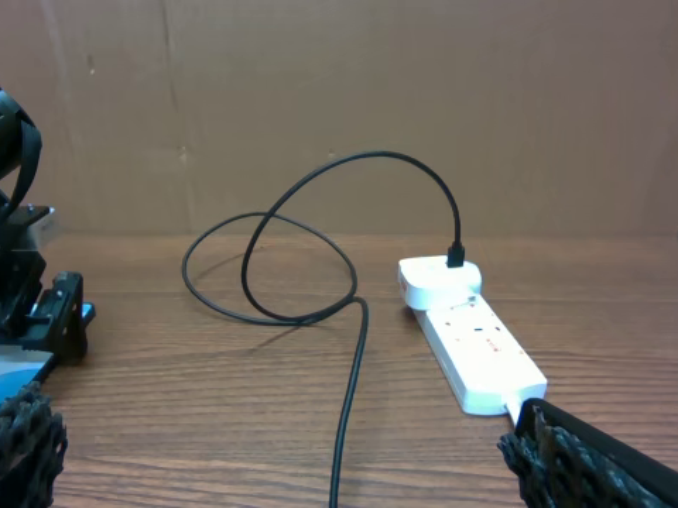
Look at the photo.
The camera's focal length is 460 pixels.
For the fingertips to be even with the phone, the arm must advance 23.0 cm.
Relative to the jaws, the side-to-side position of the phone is 24.4 cm to the left.
